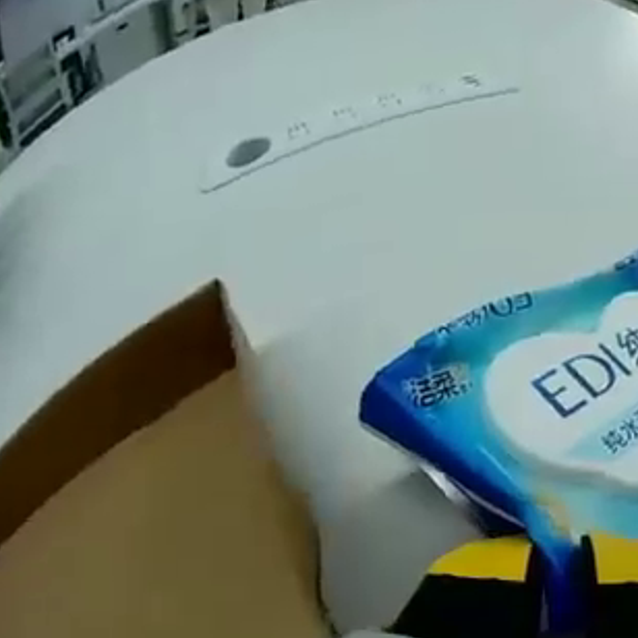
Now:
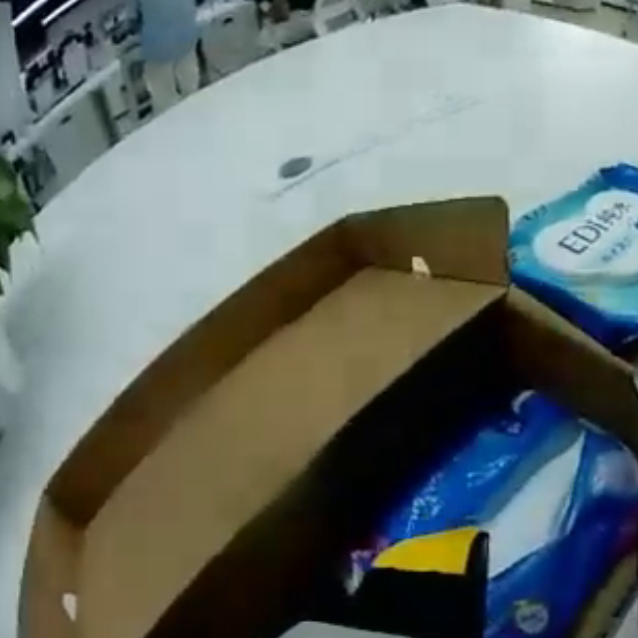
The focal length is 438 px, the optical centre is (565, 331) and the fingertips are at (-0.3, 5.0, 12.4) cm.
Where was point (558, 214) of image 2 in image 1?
[551, 316]
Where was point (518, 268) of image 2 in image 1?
[435, 418]
